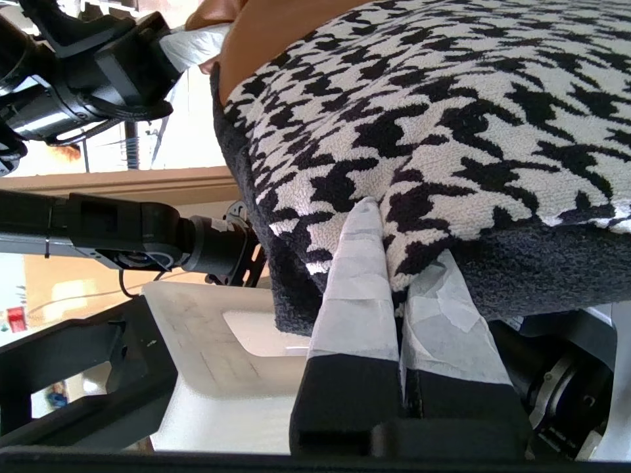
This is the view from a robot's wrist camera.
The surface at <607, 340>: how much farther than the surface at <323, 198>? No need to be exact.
11 inches.
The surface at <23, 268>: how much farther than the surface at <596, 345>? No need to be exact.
29 inches.
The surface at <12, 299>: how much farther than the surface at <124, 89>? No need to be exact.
31 inches.
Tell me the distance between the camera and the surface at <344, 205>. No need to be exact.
6 inches.
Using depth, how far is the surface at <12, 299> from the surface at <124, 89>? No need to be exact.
41 inches.
